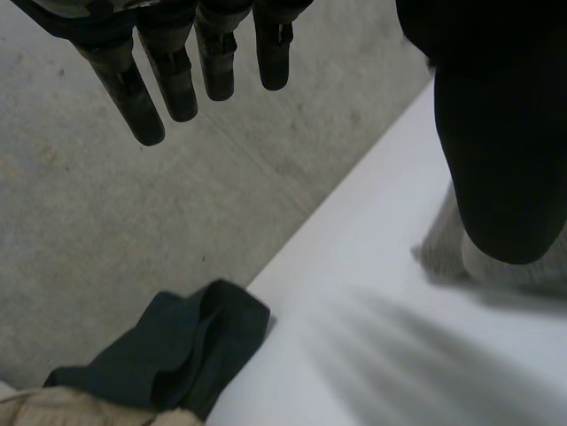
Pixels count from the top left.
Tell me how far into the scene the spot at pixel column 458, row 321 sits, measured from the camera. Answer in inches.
approx. 10.2 in
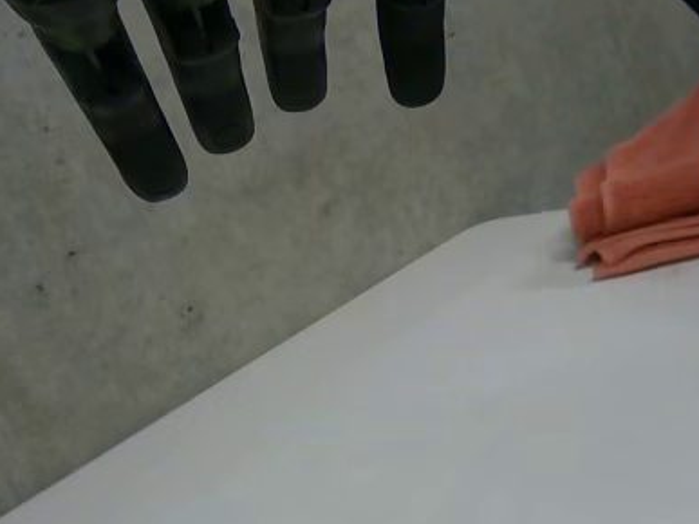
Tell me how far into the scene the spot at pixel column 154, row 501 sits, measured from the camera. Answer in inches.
approx. 19.6 in
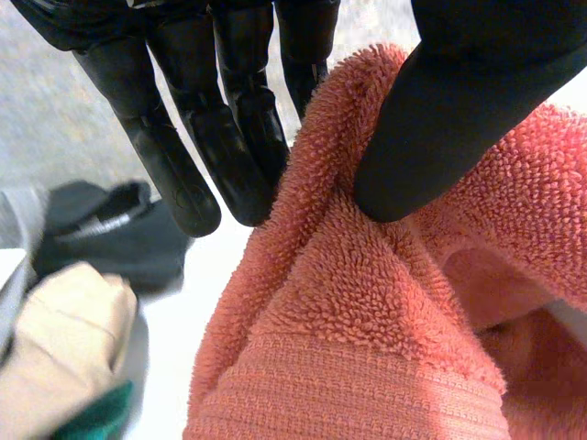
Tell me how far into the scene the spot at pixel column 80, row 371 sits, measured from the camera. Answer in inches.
approx. 7.9 in
